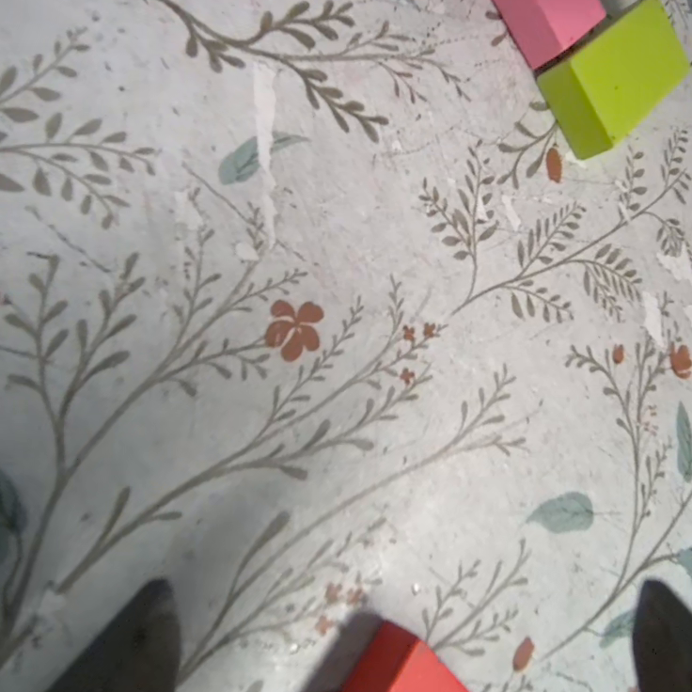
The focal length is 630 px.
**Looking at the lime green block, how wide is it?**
About 1.2 inches.

